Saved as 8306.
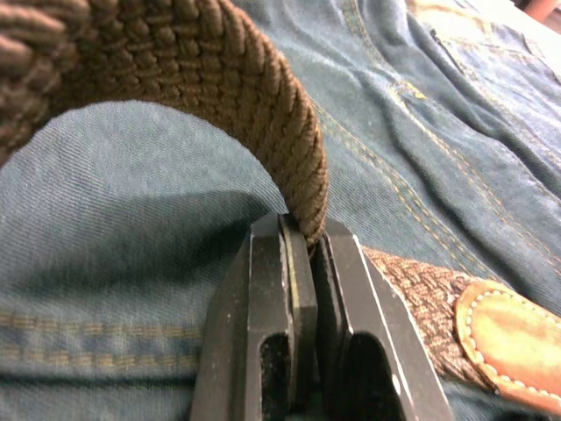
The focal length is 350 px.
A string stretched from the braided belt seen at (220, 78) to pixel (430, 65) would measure 21.1 centimetres.
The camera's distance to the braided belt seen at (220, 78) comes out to 6.6 centimetres.
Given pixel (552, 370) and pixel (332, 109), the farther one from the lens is pixel (332, 109).
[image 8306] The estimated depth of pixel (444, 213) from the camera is 14.7 centimetres.
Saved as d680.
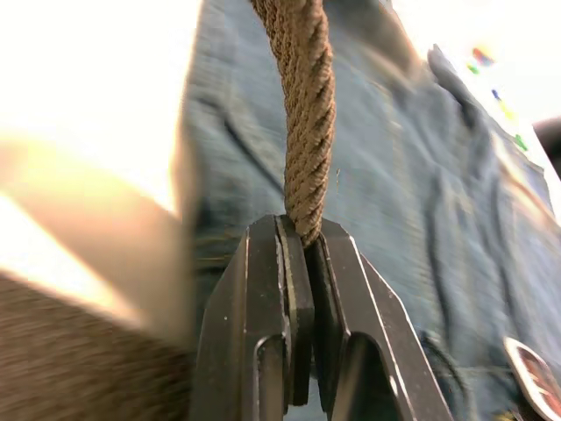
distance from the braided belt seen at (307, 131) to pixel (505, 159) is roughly 43.8 centimetres
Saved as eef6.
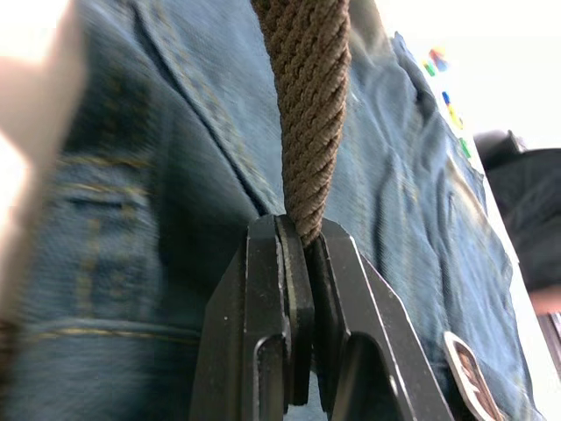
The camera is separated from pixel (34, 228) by 7.7 centimetres.
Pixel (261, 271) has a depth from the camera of 6.5 centimetres.
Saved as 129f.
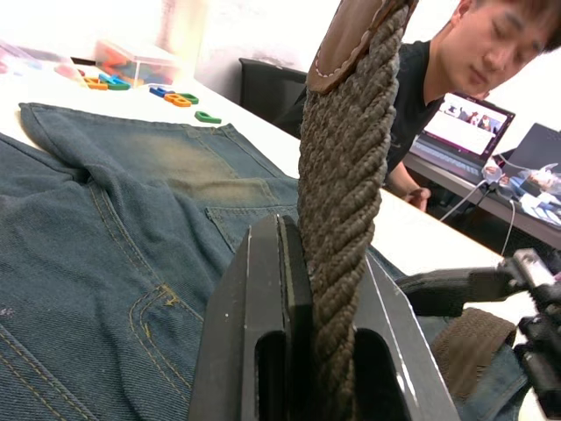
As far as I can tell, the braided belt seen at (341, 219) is 6.2 centimetres from the camera.
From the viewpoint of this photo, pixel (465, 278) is 19.4 centimetres away.
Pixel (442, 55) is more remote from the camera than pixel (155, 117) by 21.7 centimetres.
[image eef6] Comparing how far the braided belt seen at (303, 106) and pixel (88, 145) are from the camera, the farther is pixel (88, 145).
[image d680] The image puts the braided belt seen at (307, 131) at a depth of 7.0 centimetres.
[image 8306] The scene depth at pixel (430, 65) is 22.9 centimetres.
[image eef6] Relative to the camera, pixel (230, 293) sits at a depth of 6.4 centimetres.
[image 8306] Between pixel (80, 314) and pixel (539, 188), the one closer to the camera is pixel (80, 314).
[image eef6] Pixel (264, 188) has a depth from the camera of 13.2 centimetres.
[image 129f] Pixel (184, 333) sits 20.8 centimetres from the camera.
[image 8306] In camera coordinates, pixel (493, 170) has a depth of 17.3 centimetres.
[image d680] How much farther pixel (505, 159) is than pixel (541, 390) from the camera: 21.9 centimetres.
